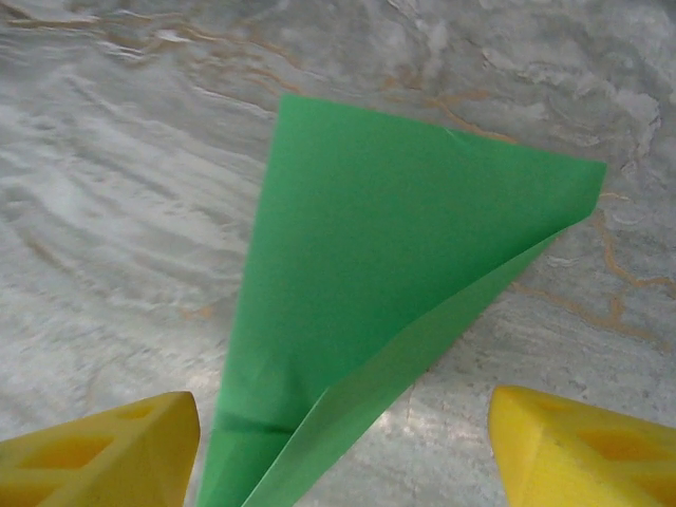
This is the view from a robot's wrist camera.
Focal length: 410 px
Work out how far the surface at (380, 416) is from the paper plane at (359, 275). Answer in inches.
I get 1.9 inches.

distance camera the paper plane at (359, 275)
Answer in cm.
I'd say 12.8 centimetres.

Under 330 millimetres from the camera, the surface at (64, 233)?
Yes.

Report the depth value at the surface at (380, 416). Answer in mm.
The depth is 134 millimetres.

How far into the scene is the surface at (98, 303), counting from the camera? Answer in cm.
Maybe 14.4 centimetres.

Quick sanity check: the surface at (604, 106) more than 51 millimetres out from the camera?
Yes.

